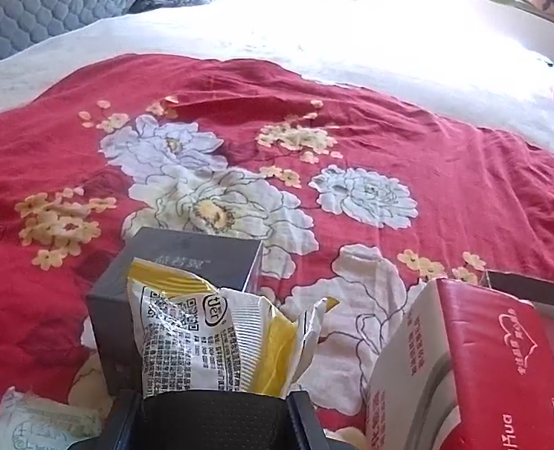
**need distance the open red box seen at 480,370 to the spot at pixel 250,353
A. 102 millimetres
B. 27 millimetres
C. 42 millimetres
D. 66 millimetres**
A. 102 millimetres

**Which is further off, the open red box seen at 480,370 or the spot at pixel 466,443?
A. the spot at pixel 466,443
B. the open red box seen at 480,370**
B. the open red box seen at 480,370

**Determine whether the spot at pixel 480,297 or the spot at pixel 53,428 is closer to the camera.
A. the spot at pixel 480,297
B. the spot at pixel 53,428**
B. the spot at pixel 53,428

**Depth to the spot at pixel 250,353, please.
A. 113 millimetres
B. 222 millimetres**
A. 113 millimetres

**How do the spot at pixel 13,245 and the spot at pixel 227,349 compare, which is closer to the camera?
A. the spot at pixel 13,245
B. the spot at pixel 227,349**
B. the spot at pixel 227,349

